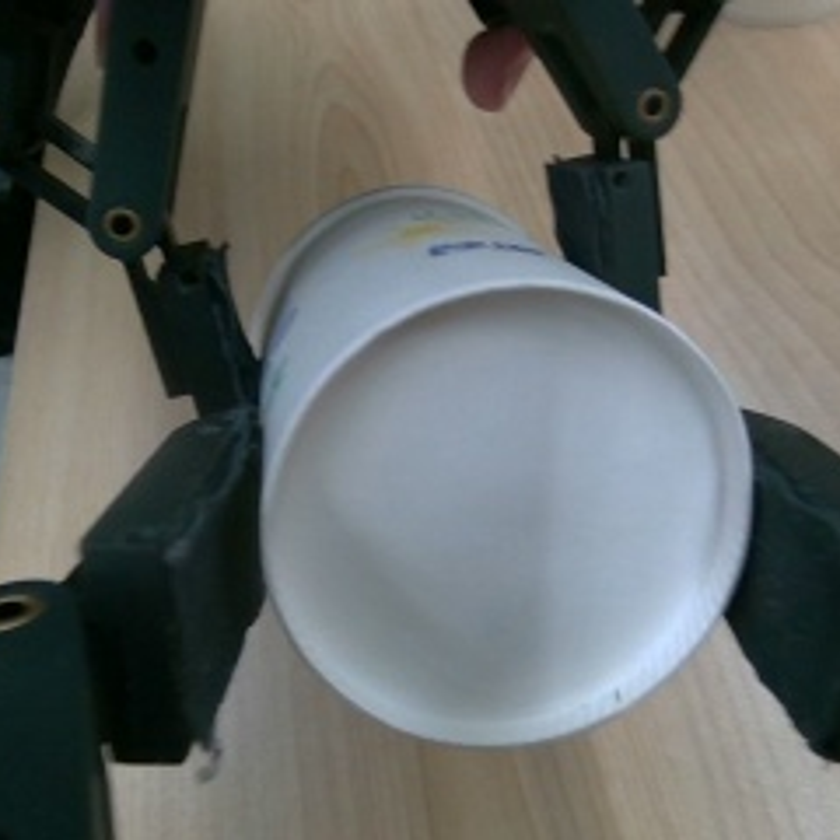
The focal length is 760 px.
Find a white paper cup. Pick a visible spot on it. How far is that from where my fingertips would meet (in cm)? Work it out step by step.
Where the fingertips would meet: pixel (478, 463), depth ≈ 11.2 cm
White paper cup: pixel (505, 502), depth ≈ 7.8 cm
Ahead = object depth - fingertip depth = 7.8 - 11.2 = -3.4 cm
Right of the fingertips ≈ 0.0 cm
Down from the fingertips ≈ 0.2 cm
Distance = sqrt(ahead^2 + right^2 + down^2) = sqrt((-3.4)^2 + 0.0^2 + 0.2^2) = 3.4 cm
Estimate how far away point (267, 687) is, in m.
0.18
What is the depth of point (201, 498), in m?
0.07
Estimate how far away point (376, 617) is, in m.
0.08
